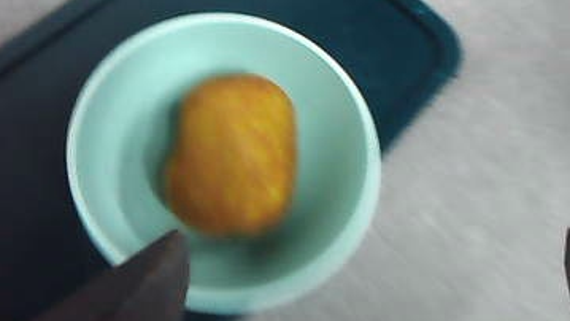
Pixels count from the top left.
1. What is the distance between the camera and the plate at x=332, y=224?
304 mm
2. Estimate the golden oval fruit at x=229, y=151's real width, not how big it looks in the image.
55 mm
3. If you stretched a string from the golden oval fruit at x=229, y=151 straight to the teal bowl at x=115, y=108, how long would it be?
52 mm
